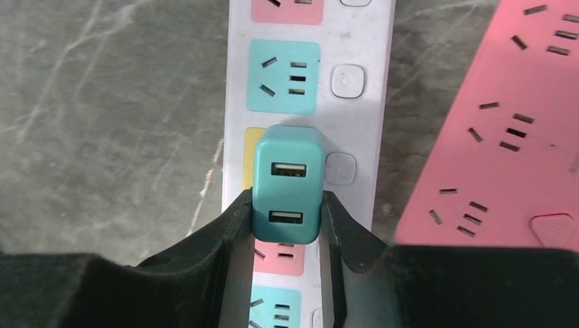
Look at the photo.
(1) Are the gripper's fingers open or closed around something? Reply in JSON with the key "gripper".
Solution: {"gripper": "closed"}
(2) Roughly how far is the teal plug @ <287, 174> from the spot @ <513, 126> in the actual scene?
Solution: 3.8 inches
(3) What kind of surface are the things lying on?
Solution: A grey marble-patterned surface
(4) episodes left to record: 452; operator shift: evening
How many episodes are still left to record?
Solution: There are 452 episodes left to record.
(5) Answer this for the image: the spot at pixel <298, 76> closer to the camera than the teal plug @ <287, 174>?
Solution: no
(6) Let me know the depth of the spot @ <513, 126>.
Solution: 5.4 inches
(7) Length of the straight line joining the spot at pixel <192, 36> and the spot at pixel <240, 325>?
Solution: 7.7 inches
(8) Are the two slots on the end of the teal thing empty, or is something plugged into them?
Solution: Both slots are empty, with nothing plugged into them.
